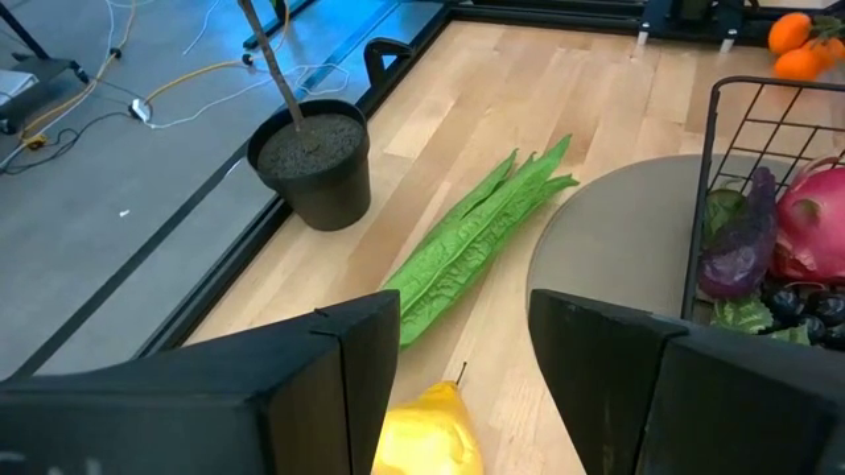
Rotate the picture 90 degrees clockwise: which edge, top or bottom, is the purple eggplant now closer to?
Bottom
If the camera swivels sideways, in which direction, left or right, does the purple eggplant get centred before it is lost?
Right
